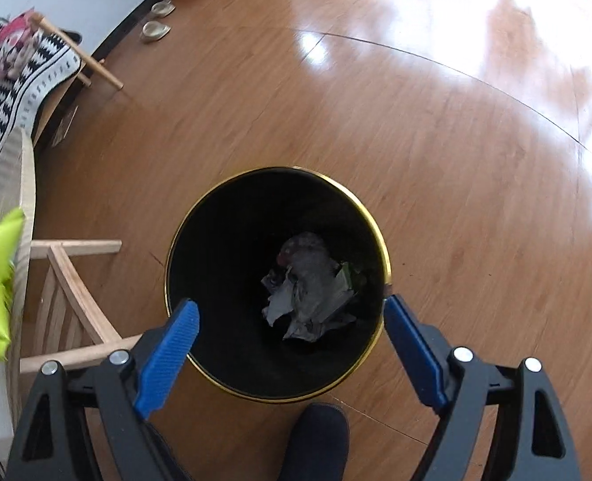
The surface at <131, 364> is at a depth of 67 mm.
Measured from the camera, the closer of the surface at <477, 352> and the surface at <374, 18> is the surface at <477, 352>.
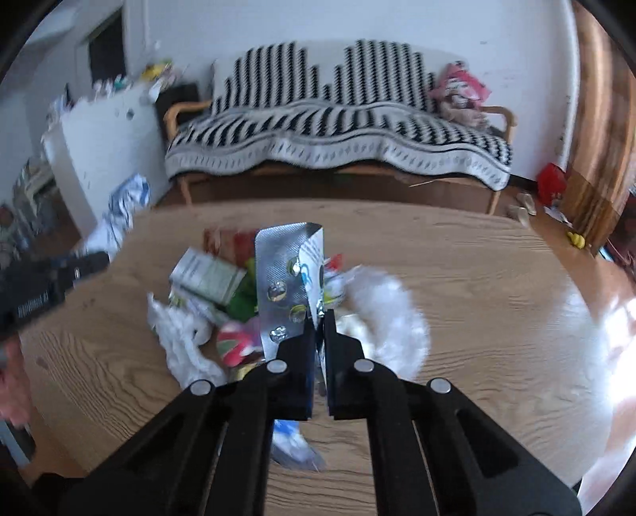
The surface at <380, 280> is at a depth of 256 mm.
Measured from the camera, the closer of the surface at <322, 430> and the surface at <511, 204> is the surface at <322, 430>.
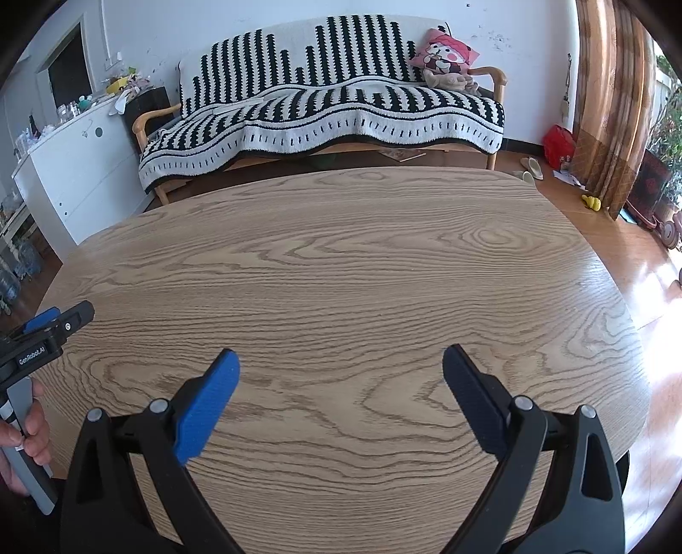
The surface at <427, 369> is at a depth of 204 mm.
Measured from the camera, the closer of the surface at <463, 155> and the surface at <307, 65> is the surface at <307, 65>.
